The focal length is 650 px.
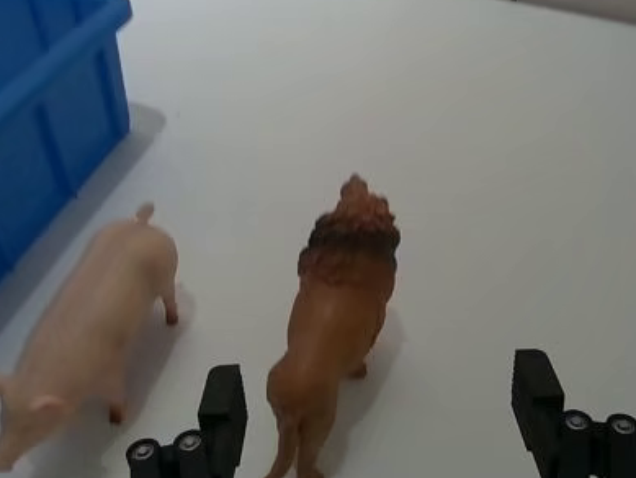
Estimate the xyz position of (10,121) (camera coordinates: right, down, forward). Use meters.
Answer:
(-0.112, -0.043, 0.241)

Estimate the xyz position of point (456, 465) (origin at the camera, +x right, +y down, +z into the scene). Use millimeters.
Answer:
(49, 79, 226)

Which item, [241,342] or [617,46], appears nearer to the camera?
[241,342]

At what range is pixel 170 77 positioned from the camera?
1.240ft

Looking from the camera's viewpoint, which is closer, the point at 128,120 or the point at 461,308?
the point at 461,308

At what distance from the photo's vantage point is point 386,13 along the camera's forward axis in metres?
0.435

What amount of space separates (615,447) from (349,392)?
0.117 m

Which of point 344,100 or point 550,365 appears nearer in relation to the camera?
point 550,365

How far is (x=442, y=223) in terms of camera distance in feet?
1.008

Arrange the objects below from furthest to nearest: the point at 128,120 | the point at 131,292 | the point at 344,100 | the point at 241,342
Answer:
the point at 344,100 → the point at 128,120 → the point at 241,342 → the point at 131,292

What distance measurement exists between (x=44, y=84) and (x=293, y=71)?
0.167 meters

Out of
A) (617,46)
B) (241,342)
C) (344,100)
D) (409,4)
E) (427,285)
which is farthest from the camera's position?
(409,4)

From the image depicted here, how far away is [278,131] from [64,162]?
0.368 feet

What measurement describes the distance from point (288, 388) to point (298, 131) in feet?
0.619

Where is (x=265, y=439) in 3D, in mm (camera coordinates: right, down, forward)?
(-18, 71, 232)

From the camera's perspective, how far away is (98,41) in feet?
0.918

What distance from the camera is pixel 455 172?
1.090 ft

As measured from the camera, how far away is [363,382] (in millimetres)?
248

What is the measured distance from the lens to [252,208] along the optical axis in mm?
309

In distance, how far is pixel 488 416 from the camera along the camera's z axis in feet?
0.785

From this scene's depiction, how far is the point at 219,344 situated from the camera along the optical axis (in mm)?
257

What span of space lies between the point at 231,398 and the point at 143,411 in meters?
0.084

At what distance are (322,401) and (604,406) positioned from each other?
11.9 cm
